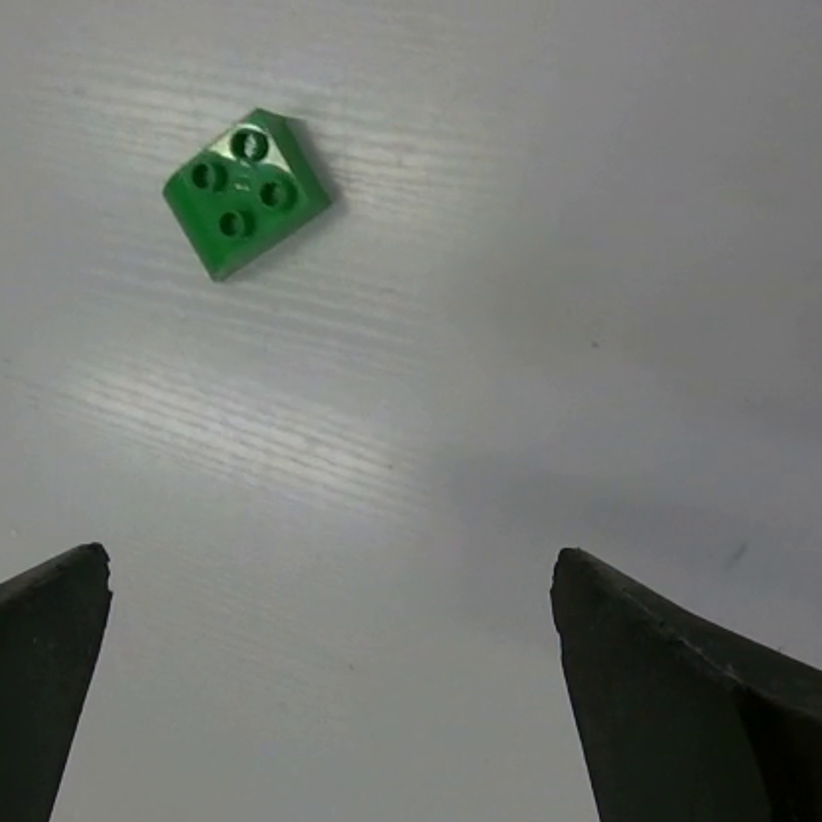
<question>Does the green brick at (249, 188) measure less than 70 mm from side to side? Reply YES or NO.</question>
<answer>YES.</answer>
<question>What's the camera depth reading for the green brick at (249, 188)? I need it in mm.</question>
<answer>229 mm.</answer>
